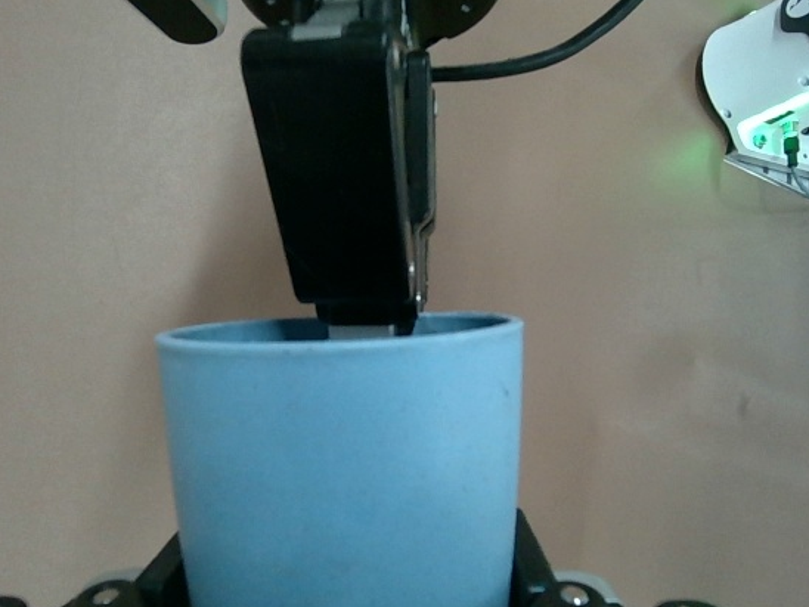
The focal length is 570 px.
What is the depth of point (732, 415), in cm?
58.2
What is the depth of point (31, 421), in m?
0.377
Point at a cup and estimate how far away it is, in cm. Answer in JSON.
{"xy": [346, 468], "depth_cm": 8.7}
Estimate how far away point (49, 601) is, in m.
0.367
